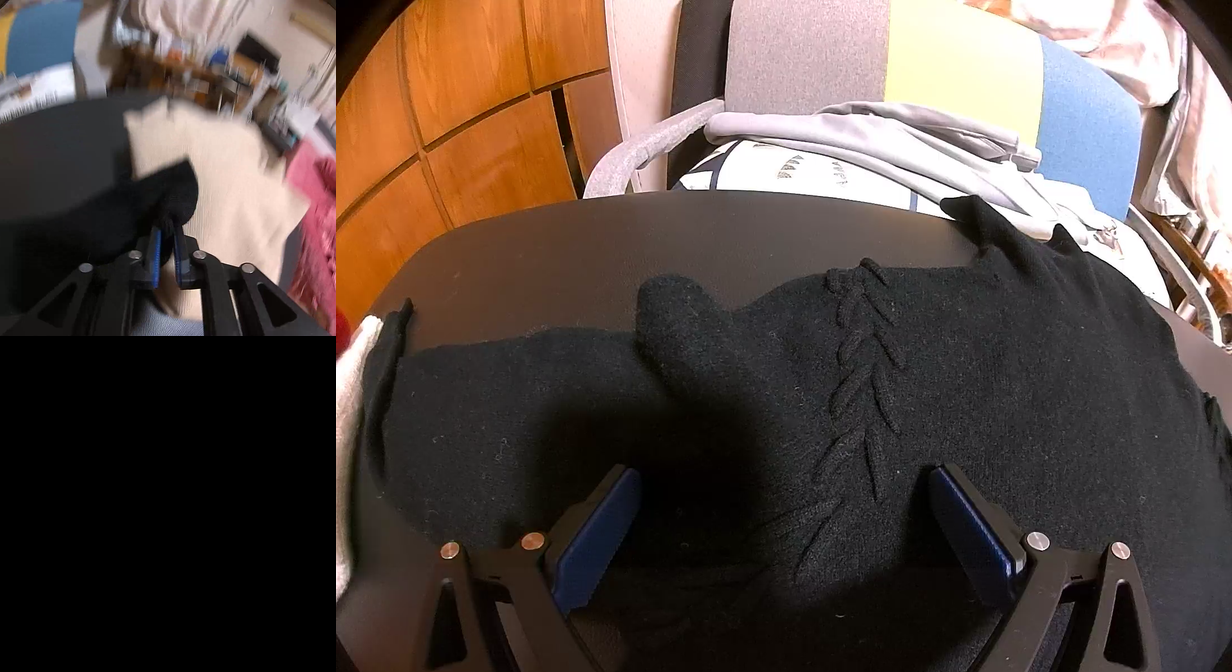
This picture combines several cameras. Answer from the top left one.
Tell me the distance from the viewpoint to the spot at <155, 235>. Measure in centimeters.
It's 9.3 cm away.

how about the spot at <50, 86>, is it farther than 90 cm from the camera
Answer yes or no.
No

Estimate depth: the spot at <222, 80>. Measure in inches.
About 42.2 in.

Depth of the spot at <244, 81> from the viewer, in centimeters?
Estimated at 117.0 cm.

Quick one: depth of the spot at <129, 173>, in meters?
Around 0.208 m.

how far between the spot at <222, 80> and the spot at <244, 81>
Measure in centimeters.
roughly 29.1 cm

